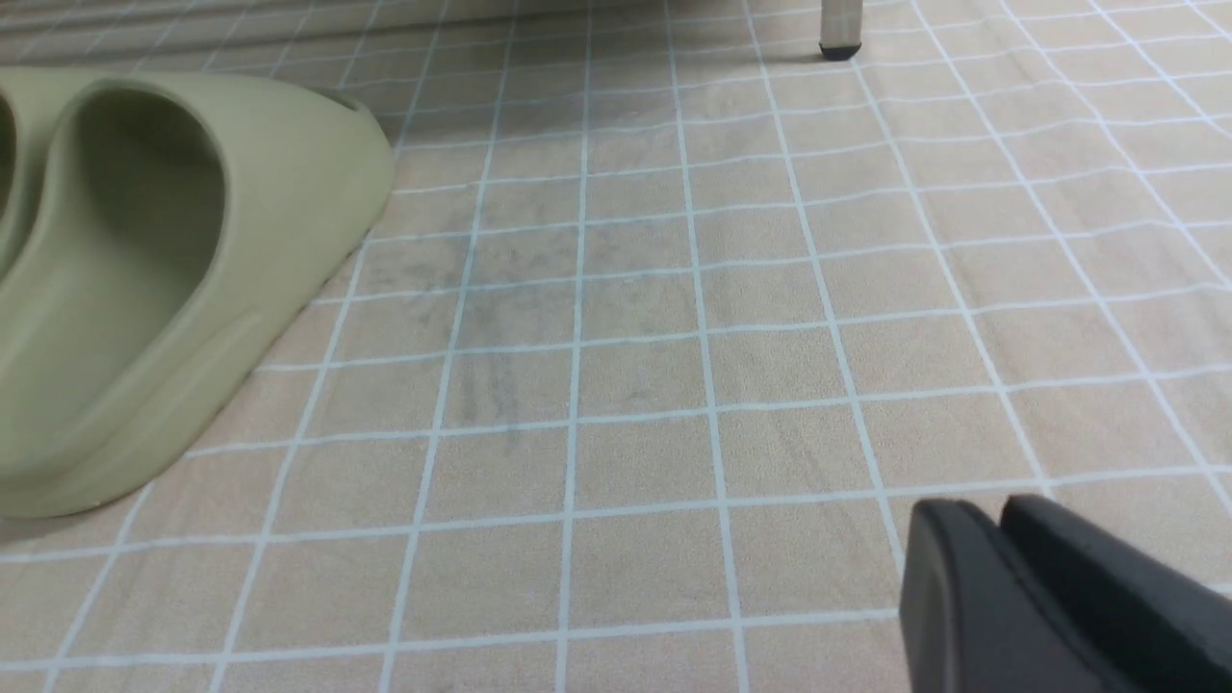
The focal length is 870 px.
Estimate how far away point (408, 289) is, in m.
0.377
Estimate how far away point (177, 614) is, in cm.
27.1
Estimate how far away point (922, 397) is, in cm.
30.1
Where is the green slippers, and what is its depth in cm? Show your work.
Position in the image: (144, 269)
Opposite edges: (41, 195), (252, 369)
Size in the image = √((252 - 41)² + (369 - 195)²) = 273 px
Physical size ≈ 11.7 cm
Depth = focal length · physical size / size in the image = 870 · 11.7 / 273 = 37.3 cm
